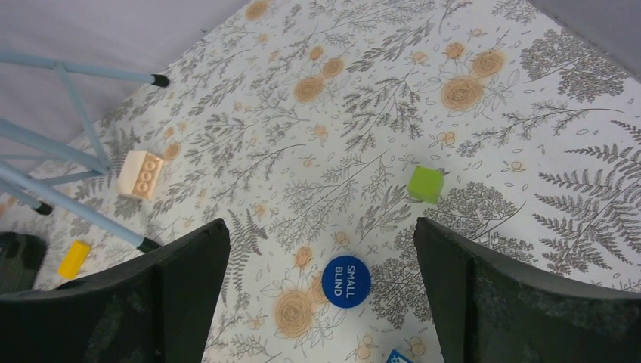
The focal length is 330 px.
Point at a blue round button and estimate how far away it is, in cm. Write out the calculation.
Position in the image: (345, 280)
Endpoints: (346, 255), (346, 307)
Apparent size = 307 - 255 = 52 px
Physical size: about 4.7 cm
Depth = focal length * physical size / apparent size = 330 * 4.7 / 52 = 29.8 cm
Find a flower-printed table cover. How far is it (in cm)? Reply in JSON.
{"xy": [332, 92], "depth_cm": 39.8}
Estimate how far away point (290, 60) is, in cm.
44.5
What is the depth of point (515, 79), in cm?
31.6
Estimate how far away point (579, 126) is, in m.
0.28
